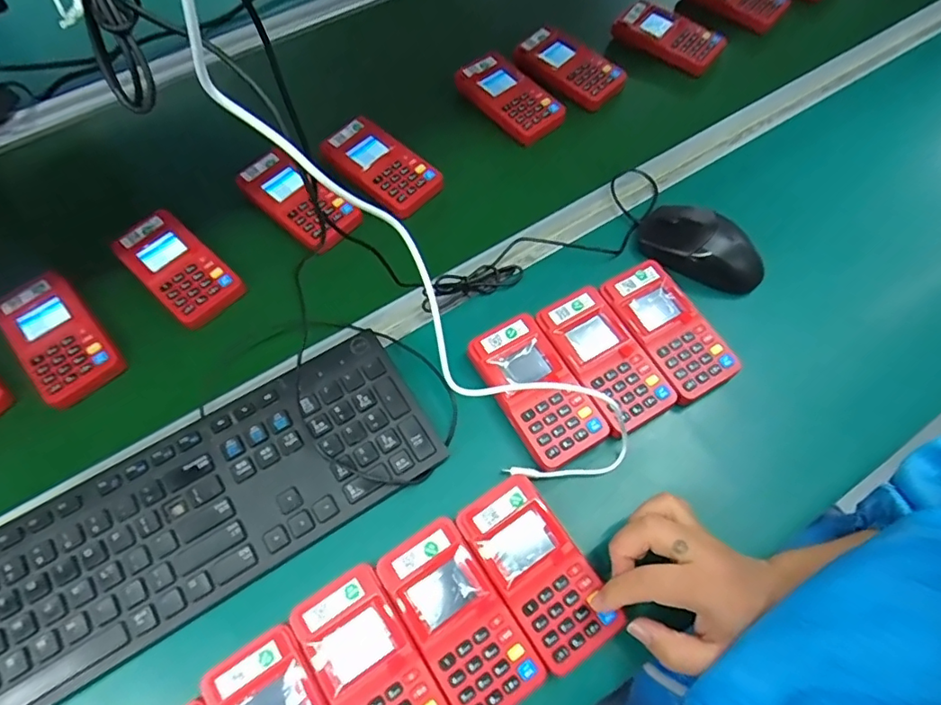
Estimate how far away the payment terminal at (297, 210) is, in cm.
53.0
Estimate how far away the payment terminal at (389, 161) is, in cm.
55.5
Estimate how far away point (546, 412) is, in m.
0.417
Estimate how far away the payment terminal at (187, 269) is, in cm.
49.6
